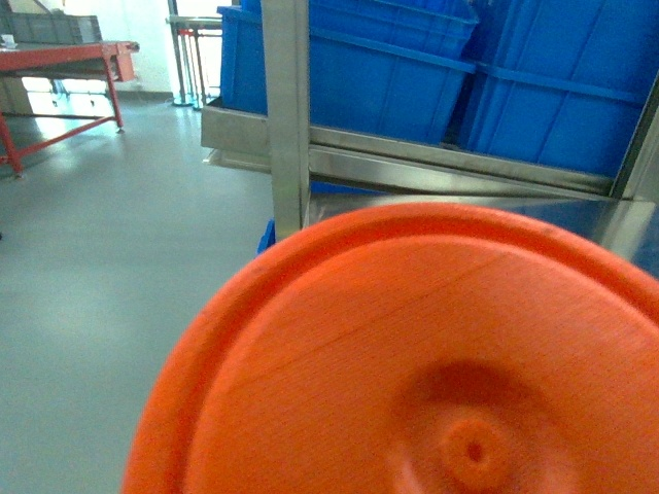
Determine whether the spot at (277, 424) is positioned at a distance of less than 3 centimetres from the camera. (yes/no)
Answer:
No
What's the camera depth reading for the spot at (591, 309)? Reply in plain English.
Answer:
Somewhere near 8 centimetres.
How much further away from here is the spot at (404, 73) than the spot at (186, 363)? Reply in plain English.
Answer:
My estimate is 68 centimetres.
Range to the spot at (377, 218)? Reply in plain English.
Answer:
Maybe 9 centimetres.
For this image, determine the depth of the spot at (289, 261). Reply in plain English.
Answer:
9 centimetres or so.
